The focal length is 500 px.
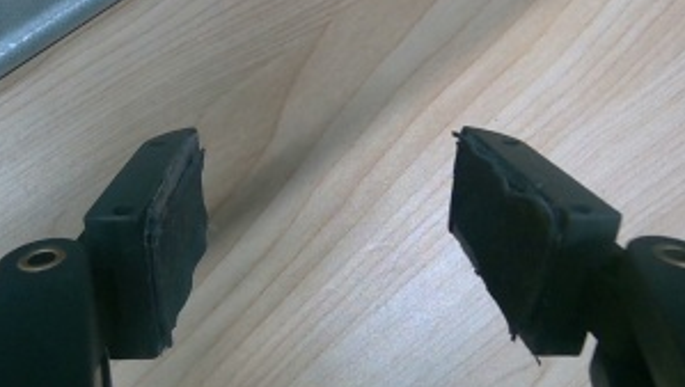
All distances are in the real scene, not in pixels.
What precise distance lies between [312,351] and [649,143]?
14.1cm

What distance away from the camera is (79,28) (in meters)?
0.153

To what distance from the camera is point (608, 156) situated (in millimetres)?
185

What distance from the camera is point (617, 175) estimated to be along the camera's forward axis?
0.185 metres

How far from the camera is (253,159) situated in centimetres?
16.0

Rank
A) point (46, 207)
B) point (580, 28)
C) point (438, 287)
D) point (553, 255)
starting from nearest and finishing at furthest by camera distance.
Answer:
1. point (553, 255)
2. point (46, 207)
3. point (438, 287)
4. point (580, 28)

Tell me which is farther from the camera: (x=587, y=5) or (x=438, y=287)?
(x=587, y=5)

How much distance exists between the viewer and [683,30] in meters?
0.198

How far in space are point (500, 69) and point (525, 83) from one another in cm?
1.0

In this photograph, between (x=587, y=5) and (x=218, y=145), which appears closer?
(x=218, y=145)

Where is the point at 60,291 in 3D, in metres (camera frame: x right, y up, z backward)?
(-0.038, -0.013, -0.064)

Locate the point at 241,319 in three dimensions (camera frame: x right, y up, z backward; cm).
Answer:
(-3.2, -3.9, -15.4)

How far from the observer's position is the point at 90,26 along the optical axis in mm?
154

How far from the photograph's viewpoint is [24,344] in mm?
55

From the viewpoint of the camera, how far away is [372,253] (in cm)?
16.4

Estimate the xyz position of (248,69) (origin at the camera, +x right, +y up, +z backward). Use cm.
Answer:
(-3.2, 4.2, -16.3)

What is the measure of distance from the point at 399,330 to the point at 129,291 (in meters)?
0.105

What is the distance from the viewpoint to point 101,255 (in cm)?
7.4

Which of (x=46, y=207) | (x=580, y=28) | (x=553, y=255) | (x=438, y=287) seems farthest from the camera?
(x=580, y=28)

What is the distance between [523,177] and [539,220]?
0.011 meters

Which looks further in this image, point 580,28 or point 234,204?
point 580,28

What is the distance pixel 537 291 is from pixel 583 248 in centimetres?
1.0

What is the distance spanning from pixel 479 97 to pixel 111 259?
5.53 inches
